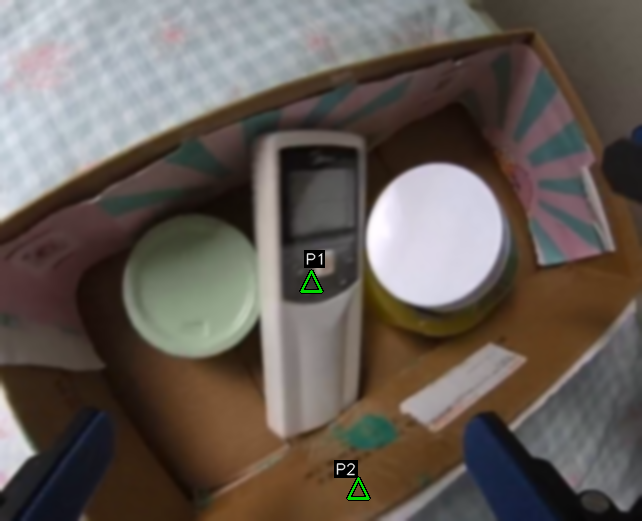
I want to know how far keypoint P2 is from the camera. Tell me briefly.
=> Keypoint P2 sits about 16.3 centimetres away.
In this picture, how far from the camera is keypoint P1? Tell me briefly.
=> Somewhere near 19.9 centimetres.
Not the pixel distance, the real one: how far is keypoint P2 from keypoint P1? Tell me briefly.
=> Looks like 9.9 centimetres.
